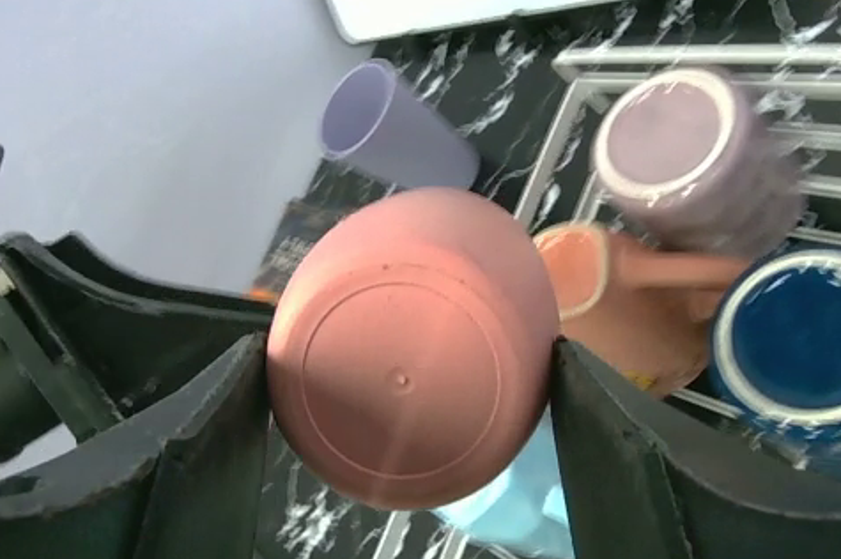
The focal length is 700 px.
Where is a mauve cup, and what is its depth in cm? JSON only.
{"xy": [383, 131], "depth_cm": 53.4}
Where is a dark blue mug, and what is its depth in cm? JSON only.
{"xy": [834, 354], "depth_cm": 26.3}
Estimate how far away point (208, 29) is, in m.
0.734
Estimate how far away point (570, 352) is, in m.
0.136
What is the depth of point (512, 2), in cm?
62.2
